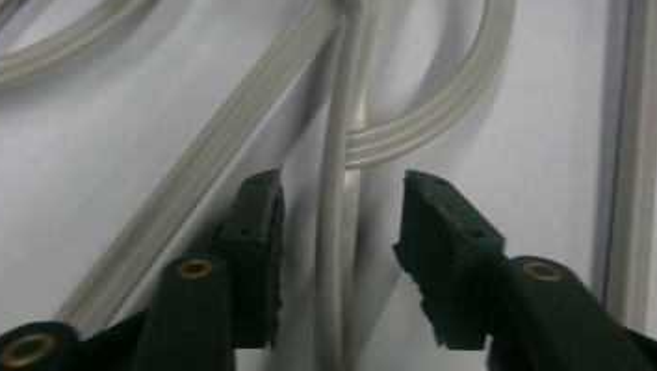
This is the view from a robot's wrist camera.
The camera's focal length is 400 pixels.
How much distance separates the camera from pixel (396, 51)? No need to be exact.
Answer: 0.14 meters
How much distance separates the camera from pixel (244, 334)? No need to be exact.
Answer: 0.07 meters
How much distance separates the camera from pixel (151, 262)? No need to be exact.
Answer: 0.09 meters
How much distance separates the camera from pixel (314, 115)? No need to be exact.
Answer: 0.13 meters
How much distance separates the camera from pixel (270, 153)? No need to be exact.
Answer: 0.12 meters
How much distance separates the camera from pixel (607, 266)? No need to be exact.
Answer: 0.12 meters
